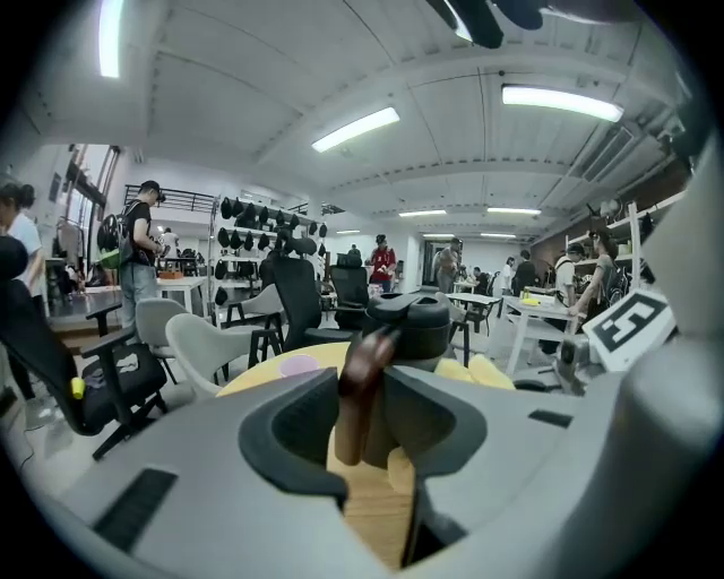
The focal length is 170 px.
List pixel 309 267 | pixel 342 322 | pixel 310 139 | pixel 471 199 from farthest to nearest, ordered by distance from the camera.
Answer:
pixel 471 199, pixel 310 139, pixel 342 322, pixel 309 267

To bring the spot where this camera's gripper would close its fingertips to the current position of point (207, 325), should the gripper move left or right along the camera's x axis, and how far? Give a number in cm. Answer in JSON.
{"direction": "left", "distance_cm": 64.5}

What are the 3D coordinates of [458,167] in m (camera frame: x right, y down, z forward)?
(1.719, -2.086, 2.385)

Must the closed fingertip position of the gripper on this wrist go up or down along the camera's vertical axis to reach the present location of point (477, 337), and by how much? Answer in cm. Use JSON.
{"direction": "down", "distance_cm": 42.4}

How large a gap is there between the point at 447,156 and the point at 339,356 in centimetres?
335.5

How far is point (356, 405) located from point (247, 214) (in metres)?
2.808

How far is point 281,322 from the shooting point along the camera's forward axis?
1.130m

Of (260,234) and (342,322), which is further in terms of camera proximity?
(260,234)

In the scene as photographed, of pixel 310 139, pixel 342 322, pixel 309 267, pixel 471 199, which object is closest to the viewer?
pixel 309 267

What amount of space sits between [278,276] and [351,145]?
2.602m

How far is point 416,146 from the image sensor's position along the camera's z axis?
2151 mm

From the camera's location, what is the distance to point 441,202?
4.208m

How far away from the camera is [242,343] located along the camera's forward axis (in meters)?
0.710

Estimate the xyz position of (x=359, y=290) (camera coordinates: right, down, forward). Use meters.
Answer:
(-0.014, 0.036, 1.919)

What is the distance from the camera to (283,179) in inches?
121.58

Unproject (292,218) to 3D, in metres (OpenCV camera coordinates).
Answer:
(-1.163, -1.170, 2.701)

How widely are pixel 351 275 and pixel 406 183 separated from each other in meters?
2.864

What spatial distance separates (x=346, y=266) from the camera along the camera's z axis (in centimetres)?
187.9

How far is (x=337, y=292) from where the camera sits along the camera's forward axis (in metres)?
1.715

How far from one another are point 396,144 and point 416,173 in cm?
83.2

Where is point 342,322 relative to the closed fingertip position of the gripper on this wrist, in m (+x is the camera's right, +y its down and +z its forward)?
(-0.178, 0.285, 1.465)

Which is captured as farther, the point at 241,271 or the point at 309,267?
the point at 241,271

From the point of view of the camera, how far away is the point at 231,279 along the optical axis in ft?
7.082

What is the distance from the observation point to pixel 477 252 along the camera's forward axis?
16.451ft

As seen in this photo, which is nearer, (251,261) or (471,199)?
(251,261)

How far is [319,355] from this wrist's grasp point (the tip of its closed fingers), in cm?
38.4

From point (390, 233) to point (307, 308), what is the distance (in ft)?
15.301
